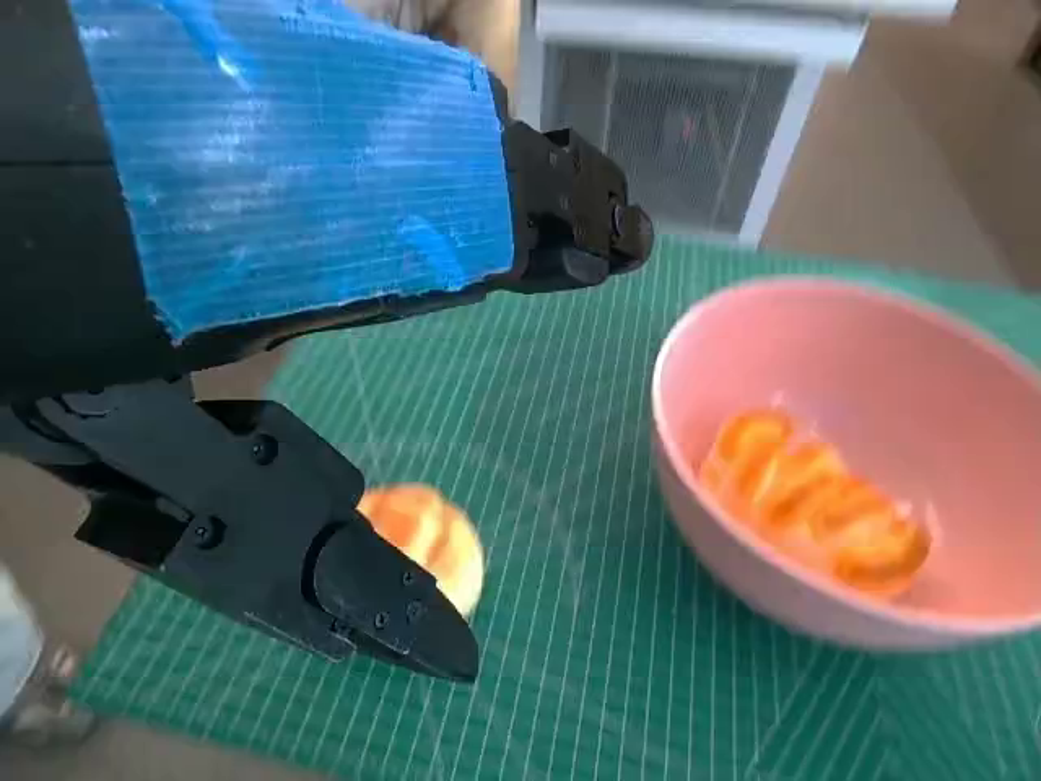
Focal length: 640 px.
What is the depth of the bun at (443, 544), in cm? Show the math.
Physical span ≈ 6.5 cm
Opposite edges: (385, 486), (482, 583)
Span in pixels = √((482 − 385)² + (583 − 486)²) = 137 px
Depth = focal length × physical span / span in pixels = 640 × 6.5 / 137 = 30.4 cm
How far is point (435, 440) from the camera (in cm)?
37.6
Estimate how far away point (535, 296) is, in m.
0.466
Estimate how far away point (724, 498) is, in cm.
31.2
